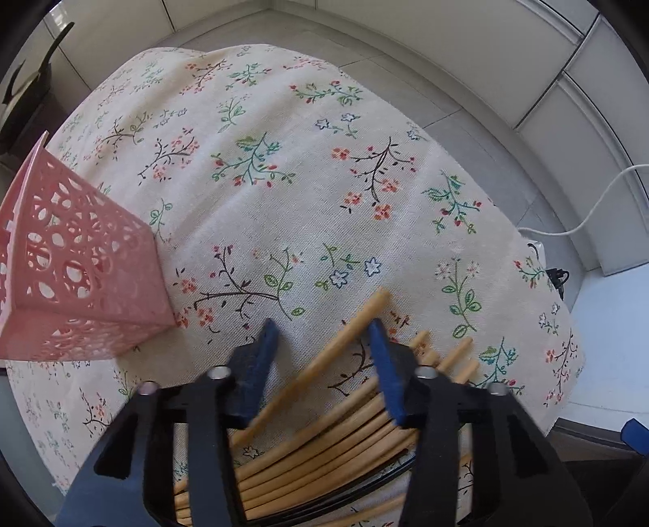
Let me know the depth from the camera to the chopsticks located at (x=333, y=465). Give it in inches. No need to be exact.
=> 4 inches.
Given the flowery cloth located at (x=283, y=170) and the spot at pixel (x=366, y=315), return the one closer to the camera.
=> The spot at pixel (x=366, y=315).
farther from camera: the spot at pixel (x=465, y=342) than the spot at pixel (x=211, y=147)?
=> No.
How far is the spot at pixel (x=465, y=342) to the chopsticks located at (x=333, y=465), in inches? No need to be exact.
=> 4 inches.
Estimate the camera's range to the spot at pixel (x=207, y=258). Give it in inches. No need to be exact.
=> 5 inches.
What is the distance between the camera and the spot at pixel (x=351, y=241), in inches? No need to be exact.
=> 5 inches.
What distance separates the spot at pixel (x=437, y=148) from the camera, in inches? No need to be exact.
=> 6 inches.
